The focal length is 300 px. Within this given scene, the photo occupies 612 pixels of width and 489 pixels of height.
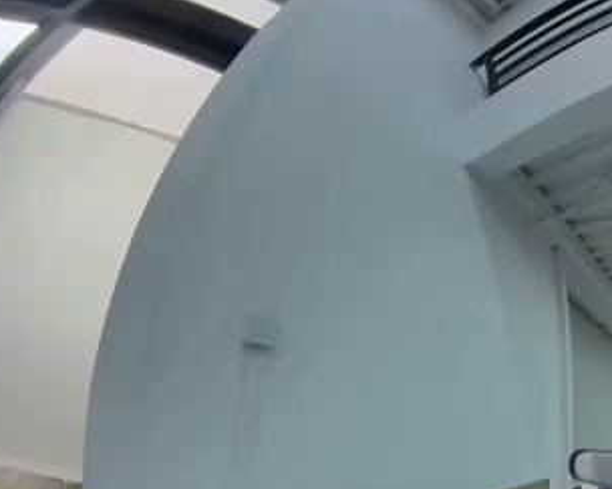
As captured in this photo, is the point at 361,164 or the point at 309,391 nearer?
the point at 309,391

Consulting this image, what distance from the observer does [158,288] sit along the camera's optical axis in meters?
0.77

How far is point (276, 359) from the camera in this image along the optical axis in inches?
31.54

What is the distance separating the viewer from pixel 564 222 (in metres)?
1.95

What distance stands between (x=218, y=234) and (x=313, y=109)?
0.65 meters

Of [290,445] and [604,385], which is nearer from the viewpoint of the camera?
[290,445]

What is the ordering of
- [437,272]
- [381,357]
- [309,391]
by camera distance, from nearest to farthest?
[309,391] → [381,357] → [437,272]

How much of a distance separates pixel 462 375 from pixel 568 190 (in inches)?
70.93

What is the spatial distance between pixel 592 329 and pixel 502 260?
2.42m

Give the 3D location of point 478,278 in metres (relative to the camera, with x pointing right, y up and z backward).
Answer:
(0.807, -0.128, -1.303)

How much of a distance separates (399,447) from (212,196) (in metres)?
0.96

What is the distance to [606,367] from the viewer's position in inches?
89.70

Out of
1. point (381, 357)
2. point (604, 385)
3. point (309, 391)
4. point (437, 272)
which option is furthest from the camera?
point (604, 385)

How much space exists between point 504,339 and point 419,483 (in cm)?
86.8

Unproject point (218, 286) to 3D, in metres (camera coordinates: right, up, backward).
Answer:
(-0.229, -0.102, -0.830)

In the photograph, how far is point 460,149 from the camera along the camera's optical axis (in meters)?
1.68

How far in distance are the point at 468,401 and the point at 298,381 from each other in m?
0.74

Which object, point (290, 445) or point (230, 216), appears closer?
point (290, 445)

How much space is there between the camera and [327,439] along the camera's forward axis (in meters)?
0.74

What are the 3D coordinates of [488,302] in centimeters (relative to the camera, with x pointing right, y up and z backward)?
(86.4, -24.4, -127.5)

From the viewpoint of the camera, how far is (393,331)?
38.56 inches

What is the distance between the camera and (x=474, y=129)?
1.69 meters

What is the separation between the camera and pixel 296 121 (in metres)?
1.18
